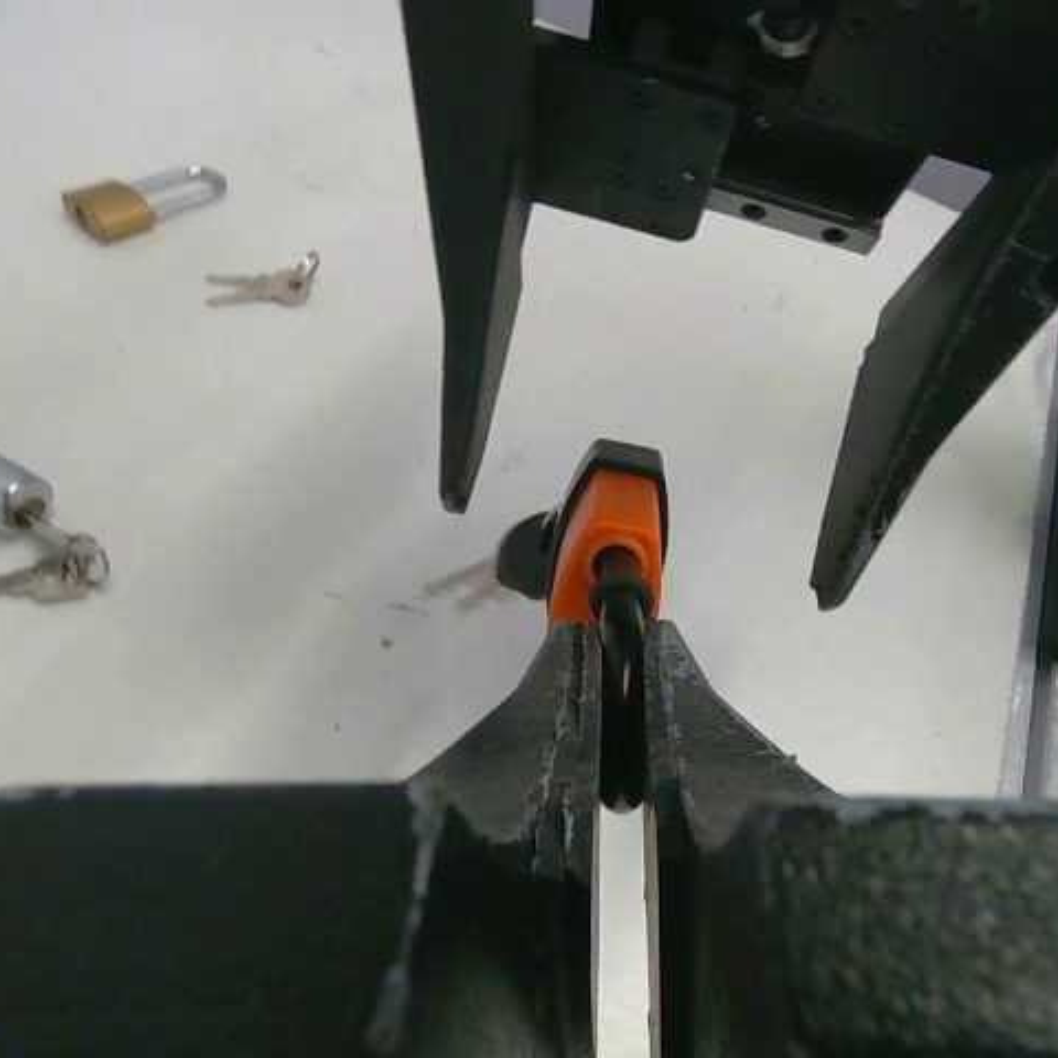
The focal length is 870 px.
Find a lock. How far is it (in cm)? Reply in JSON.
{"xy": [111, 210], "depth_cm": 39.0}
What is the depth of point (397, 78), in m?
0.54
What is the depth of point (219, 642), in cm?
29.4
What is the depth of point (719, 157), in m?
0.18
